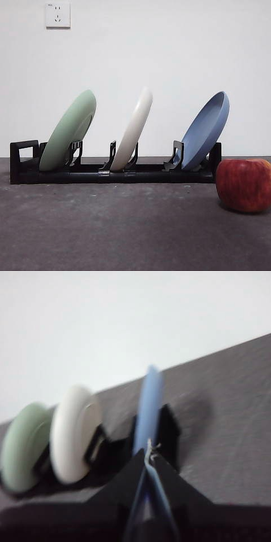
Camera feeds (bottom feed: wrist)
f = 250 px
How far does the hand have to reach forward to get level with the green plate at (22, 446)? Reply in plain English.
31.2 centimetres ahead.

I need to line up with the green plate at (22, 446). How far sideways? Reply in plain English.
23.9 centimetres left.

